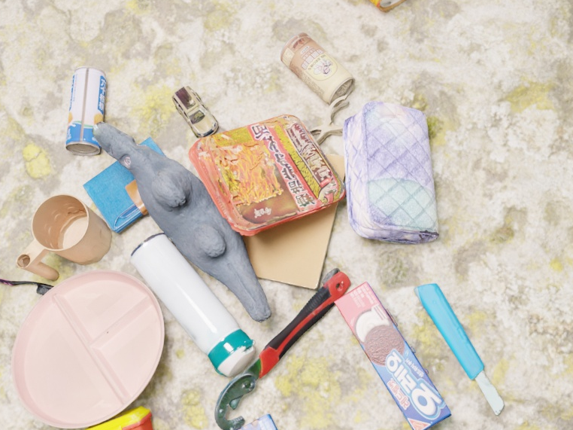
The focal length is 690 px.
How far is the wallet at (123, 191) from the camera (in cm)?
105.9
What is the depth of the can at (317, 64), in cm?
107.1
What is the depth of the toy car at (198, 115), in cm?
108.5
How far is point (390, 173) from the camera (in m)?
0.948
